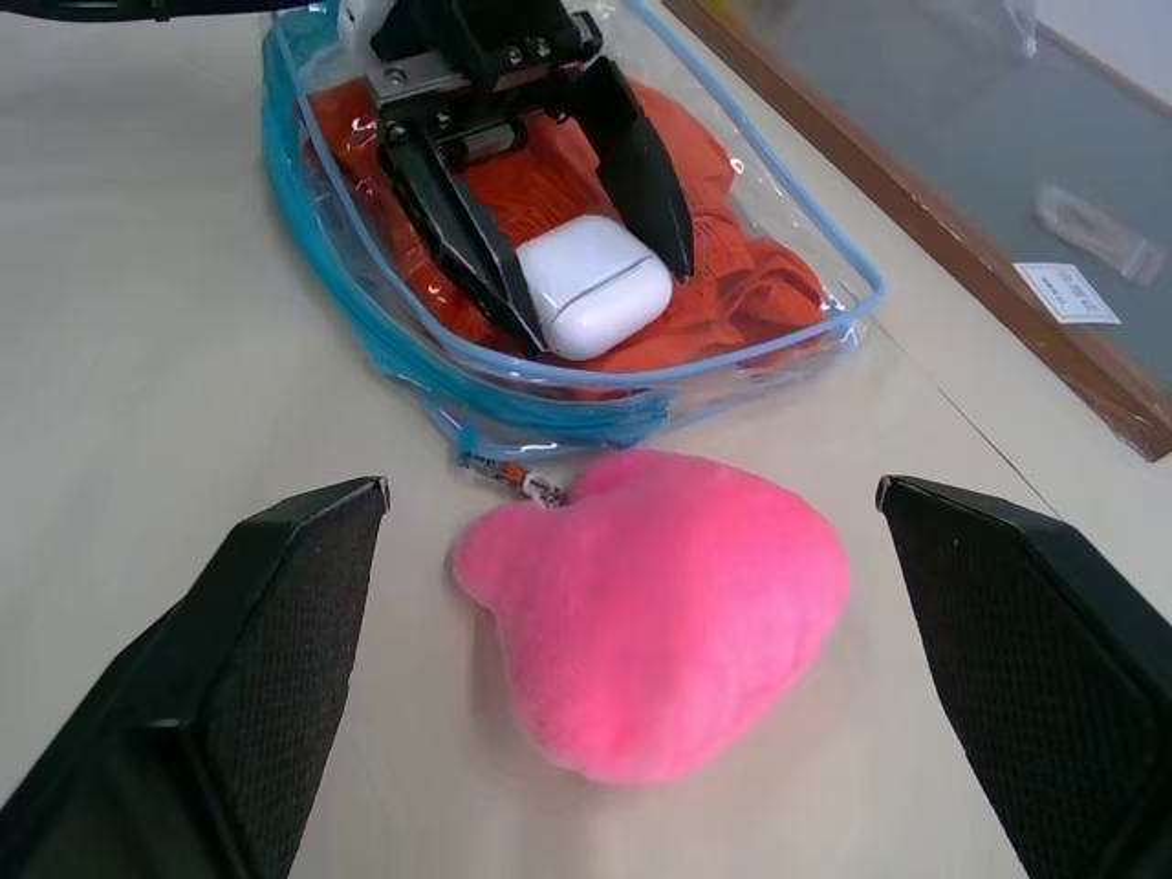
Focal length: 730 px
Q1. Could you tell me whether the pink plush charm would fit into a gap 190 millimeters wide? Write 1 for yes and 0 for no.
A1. 1

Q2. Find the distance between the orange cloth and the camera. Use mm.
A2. approx. 269 millimeters

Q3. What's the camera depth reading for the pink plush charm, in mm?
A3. approx. 155 millimeters

